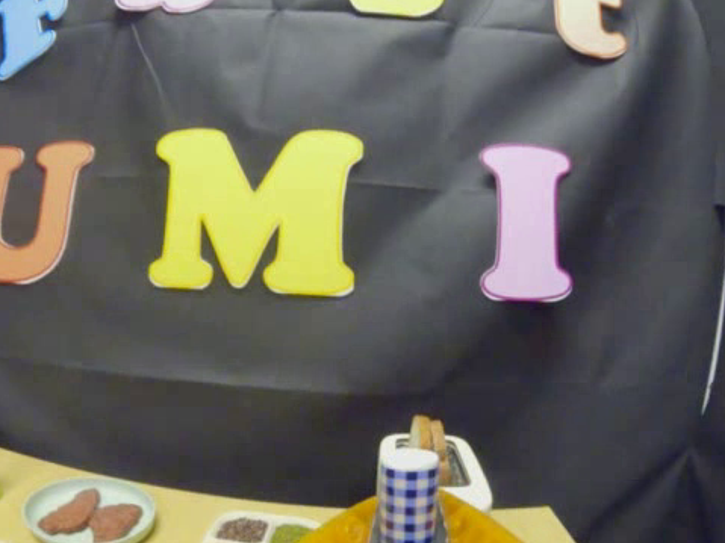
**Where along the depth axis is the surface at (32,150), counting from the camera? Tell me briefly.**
About 75.5 cm from the camera.

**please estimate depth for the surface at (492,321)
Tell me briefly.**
78.5 cm, roughly.

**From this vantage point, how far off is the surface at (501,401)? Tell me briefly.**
Looks like 78.1 cm.

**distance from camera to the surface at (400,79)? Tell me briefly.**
The depth is 80.2 cm.

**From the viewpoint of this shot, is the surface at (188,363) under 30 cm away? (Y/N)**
N

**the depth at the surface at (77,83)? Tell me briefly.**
That's 76.4 cm.

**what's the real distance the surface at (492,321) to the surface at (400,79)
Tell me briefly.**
Around 51.0 cm.

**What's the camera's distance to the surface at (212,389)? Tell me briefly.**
It's roughly 76.3 cm from the lens.

